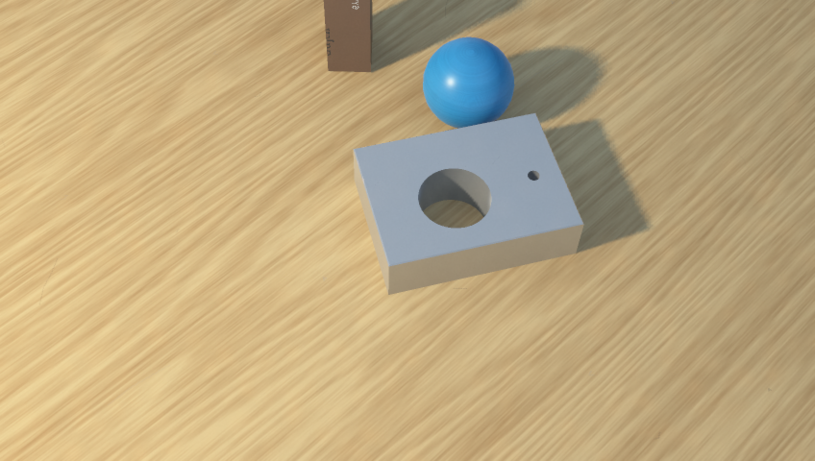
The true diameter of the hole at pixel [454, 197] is 3.2 centimeters.
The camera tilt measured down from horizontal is 56 deg.
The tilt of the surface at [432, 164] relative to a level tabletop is 0 deg.
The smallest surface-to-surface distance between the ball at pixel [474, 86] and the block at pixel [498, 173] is 0.5 centimeters.
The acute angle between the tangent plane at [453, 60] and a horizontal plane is 25 deg.
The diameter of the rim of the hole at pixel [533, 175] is 0.5 centimeters.
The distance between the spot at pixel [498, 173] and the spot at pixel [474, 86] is 4.2 centimeters.
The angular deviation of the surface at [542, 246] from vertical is 0 deg.
